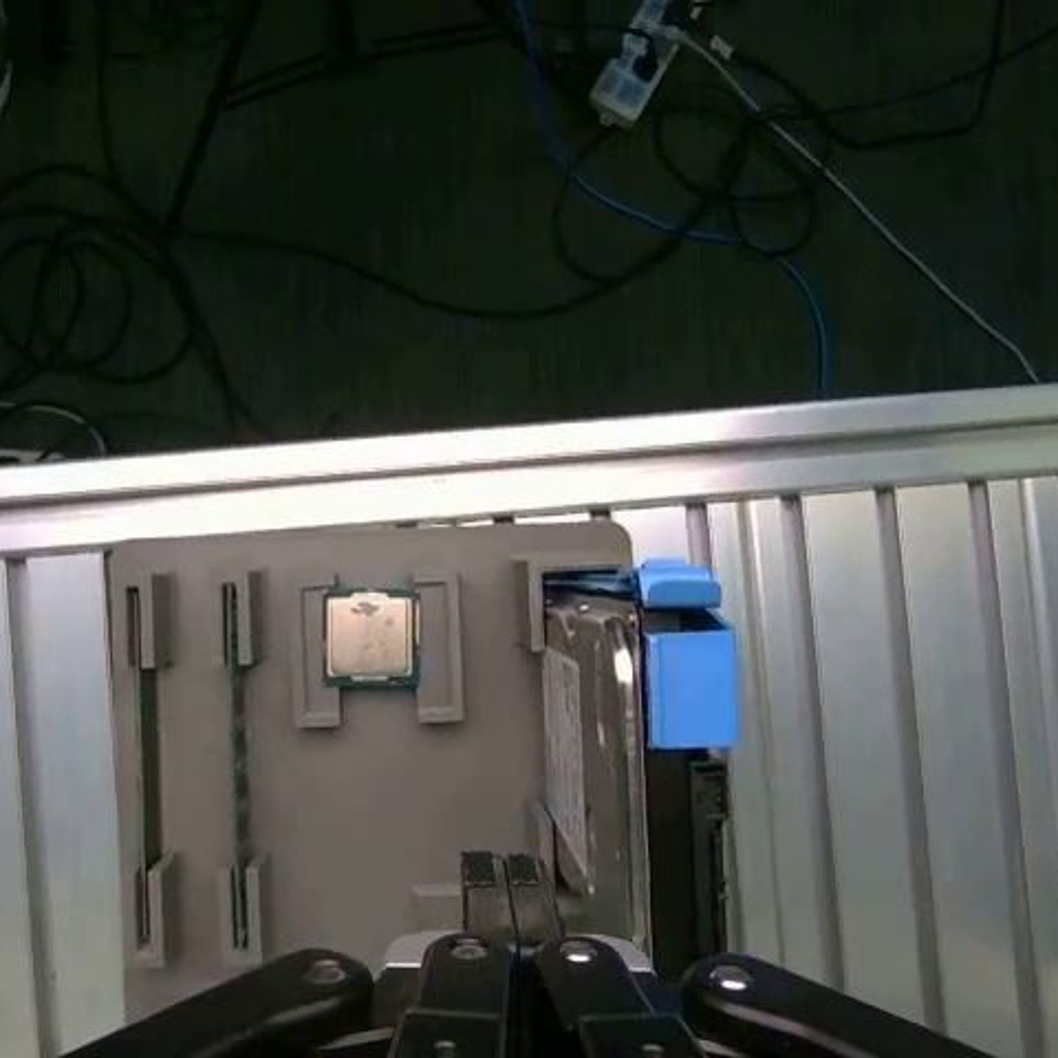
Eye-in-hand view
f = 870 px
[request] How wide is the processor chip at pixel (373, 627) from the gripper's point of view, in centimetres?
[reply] Roughly 3.5 centimetres.
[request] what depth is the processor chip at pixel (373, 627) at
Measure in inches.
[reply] Roughly 13.1 inches.
